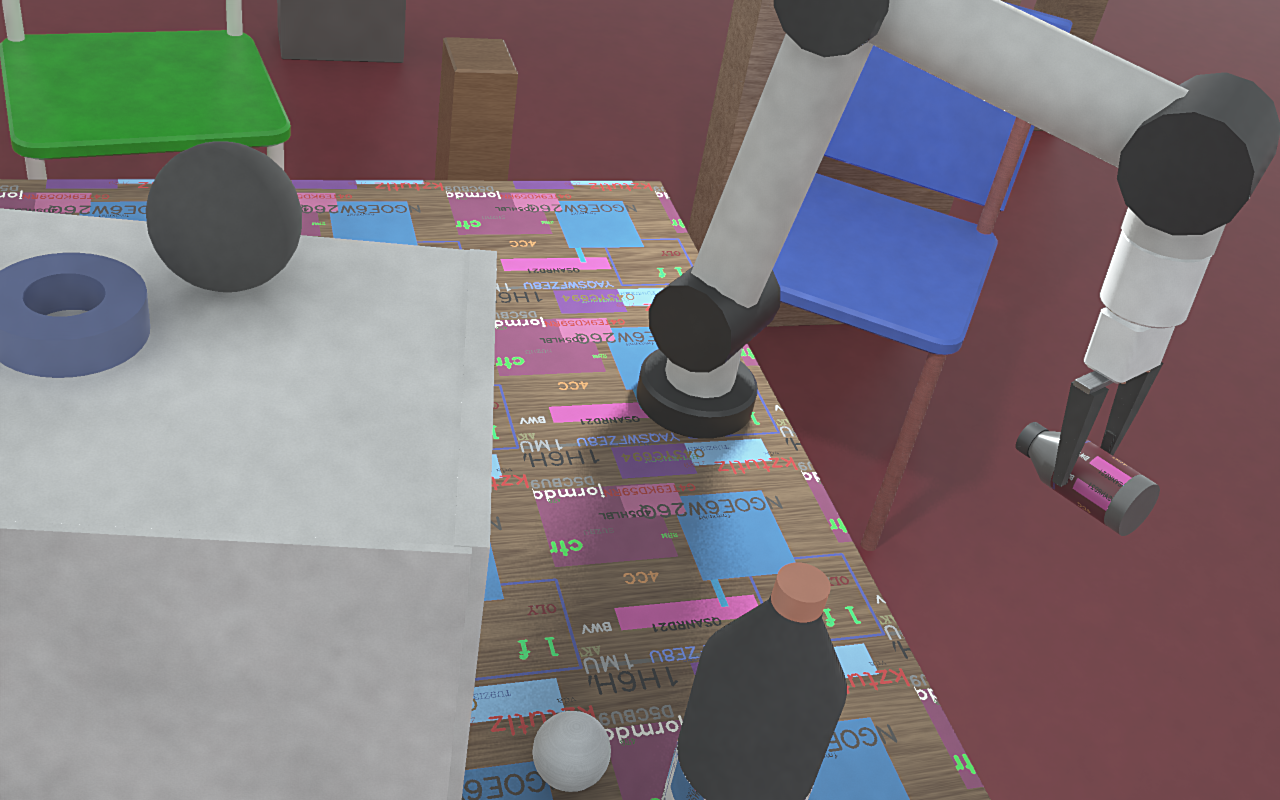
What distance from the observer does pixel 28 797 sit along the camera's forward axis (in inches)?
22.14

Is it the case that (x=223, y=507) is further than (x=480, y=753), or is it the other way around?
(x=480, y=753)

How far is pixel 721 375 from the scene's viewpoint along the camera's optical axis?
1278 mm

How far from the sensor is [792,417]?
2567mm

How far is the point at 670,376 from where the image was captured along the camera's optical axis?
1.299m

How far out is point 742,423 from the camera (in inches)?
51.42

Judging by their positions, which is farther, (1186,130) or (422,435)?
(1186,130)

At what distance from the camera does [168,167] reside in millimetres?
561

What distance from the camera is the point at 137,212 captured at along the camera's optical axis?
1.459 metres

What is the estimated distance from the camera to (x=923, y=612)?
219.7 centimetres

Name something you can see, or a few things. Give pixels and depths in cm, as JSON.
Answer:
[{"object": "bottle", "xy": [762, 700], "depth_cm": 72.5}]

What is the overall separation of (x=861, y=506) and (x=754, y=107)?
77.1 centimetres

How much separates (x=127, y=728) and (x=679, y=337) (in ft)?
2.533

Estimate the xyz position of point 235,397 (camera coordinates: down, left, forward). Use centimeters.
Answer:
(-0.1, 16.7, 53.9)

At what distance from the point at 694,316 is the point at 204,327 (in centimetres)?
69.3

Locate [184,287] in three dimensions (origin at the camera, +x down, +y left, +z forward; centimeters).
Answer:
(-5.1, 20.8, 59.4)

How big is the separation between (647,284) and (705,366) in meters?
0.284

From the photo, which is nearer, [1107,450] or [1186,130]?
[1186,130]
